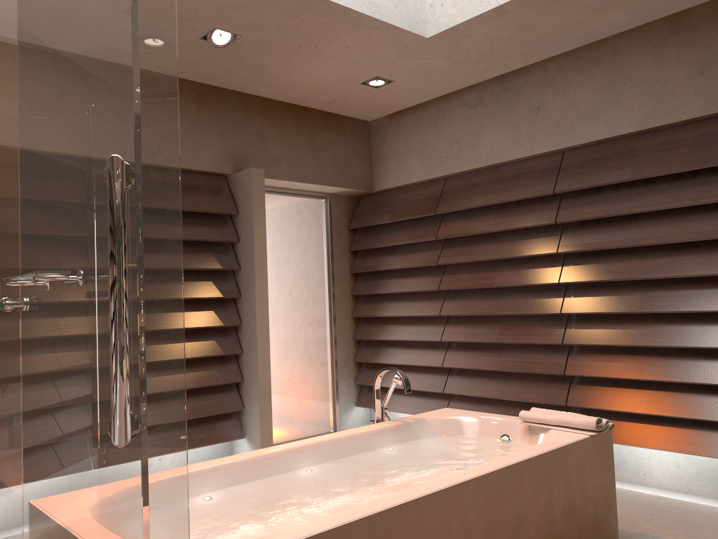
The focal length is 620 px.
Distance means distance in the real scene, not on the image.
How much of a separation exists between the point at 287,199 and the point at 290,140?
51 centimetres

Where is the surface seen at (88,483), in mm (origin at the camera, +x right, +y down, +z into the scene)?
(-387, 307, 891)

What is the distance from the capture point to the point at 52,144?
0.90 meters

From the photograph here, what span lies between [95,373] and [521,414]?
223 cm

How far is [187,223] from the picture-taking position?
4.06 meters

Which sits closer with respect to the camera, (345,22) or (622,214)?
(345,22)

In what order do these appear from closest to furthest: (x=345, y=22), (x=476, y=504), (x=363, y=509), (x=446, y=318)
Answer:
(x=363, y=509)
(x=476, y=504)
(x=345, y=22)
(x=446, y=318)

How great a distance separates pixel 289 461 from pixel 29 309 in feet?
5.75

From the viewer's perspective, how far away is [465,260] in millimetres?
4419

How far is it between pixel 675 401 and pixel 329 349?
8.73 ft

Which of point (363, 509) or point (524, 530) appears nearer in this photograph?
point (363, 509)

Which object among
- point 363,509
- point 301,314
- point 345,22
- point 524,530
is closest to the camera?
point 363,509

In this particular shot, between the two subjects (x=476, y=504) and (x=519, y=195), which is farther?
(x=519, y=195)

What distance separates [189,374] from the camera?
398 cm

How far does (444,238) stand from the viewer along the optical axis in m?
4.70

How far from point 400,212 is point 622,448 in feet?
7.61

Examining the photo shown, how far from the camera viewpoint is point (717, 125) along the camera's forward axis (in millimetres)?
3339

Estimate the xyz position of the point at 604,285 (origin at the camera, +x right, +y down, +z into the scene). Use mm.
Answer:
(1480, 100, 3757)

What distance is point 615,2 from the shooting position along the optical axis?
121 inches

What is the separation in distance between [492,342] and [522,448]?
5.28ft

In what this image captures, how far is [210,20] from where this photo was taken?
309 cm

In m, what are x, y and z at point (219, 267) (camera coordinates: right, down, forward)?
(-0.93, -0.01, 4.13)

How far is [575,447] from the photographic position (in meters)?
2.41
